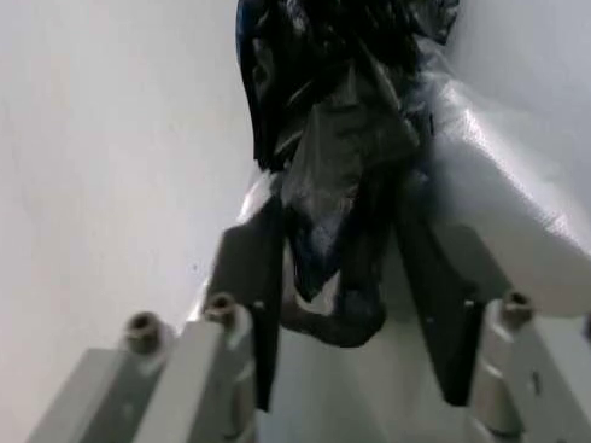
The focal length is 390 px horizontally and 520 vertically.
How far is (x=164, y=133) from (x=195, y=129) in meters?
0.02

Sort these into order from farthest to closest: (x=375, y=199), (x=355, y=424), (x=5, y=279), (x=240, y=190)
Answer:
(x=5, y=279) → (x=240, y=190) → (x=355, y=424) → (x=375, y=199)

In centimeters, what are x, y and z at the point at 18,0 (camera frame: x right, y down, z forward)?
(-18.5, -11.0, 25.9)

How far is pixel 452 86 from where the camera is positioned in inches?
5.23

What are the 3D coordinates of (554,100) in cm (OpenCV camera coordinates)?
(8.7, -3.0, 12.9)

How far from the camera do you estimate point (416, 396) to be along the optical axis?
0.15 metres

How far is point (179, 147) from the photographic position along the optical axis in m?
0.22

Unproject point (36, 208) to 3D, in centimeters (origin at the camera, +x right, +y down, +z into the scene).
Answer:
(-20.7, -0.8, 31.2)

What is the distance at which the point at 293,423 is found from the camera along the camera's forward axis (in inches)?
6.76

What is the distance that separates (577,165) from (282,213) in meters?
0.10

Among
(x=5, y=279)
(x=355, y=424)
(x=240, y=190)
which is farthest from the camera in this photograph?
(x=5, y=279)

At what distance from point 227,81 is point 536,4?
0.428ft

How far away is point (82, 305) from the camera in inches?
12.34

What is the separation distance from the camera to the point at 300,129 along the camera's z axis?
0.455 feet

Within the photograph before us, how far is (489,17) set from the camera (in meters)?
0.13

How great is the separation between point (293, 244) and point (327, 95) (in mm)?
40

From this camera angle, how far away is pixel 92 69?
0.24 metres

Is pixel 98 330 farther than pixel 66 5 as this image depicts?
Yes

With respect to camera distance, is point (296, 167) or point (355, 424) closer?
point (296, 167)

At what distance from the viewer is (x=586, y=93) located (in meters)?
0.12

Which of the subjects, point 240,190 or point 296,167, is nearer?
point 296,167

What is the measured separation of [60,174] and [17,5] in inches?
3.45

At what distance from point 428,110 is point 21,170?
1.045 ft
